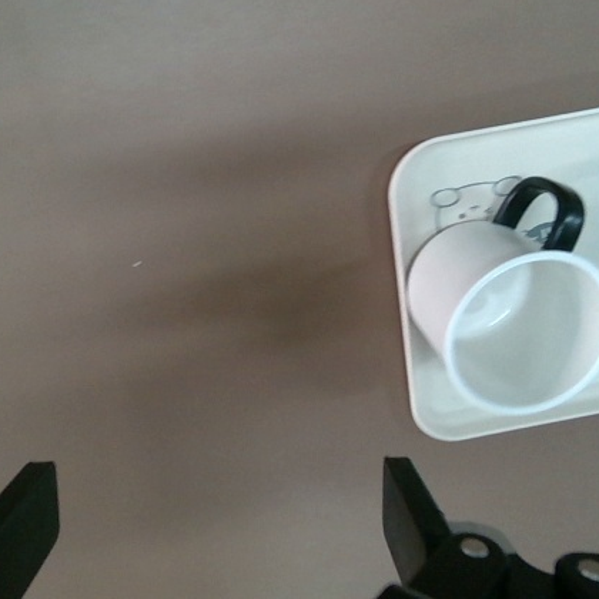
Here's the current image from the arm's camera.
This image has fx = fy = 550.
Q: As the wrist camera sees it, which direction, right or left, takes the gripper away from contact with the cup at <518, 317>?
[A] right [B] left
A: B
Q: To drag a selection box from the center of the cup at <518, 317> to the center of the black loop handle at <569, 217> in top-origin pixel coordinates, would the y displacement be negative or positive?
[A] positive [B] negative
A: B
